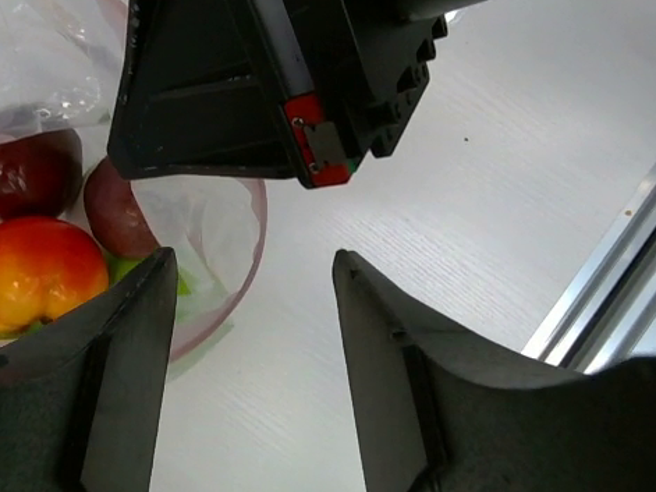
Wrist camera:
how far forward along the tool axis is the apple @ (31, 176) relative to the finger tips
Give it in cm.
14.5
Looking at the image, is the apple @ (31, 176) situated on the gripper's left or right?
left
